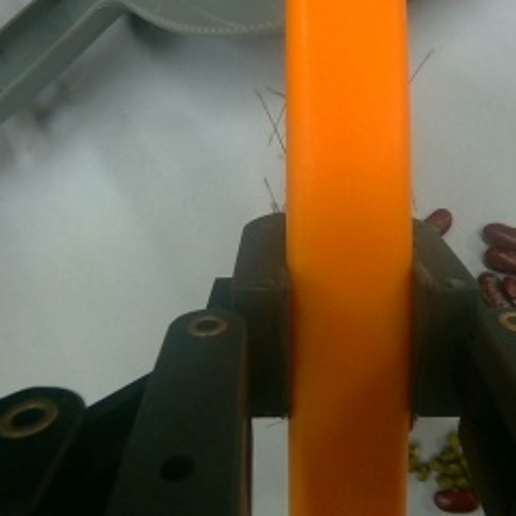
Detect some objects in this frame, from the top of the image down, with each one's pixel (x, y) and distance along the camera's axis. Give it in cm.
red kidney bean: [439, 220]; 16.4 cm
red kidney bean: [493, 295]; 15.8 cm

